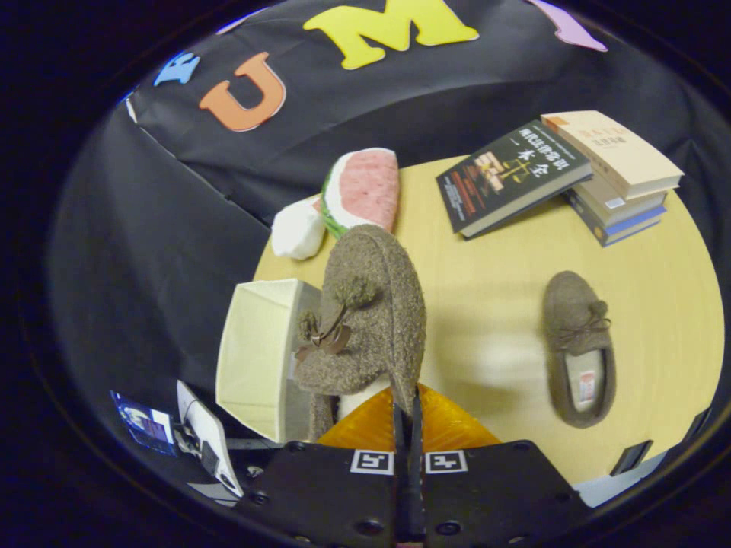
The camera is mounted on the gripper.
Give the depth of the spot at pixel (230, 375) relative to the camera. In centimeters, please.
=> 36.5 centimeters.
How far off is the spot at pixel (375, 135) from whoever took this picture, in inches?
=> 23.6 inches.
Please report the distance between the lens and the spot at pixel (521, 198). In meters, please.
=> 0.293 meters.
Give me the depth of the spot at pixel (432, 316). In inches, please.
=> 14.4 inches.
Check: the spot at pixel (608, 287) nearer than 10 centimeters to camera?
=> No.
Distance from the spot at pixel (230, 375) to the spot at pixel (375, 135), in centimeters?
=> 75.4 centimeters.
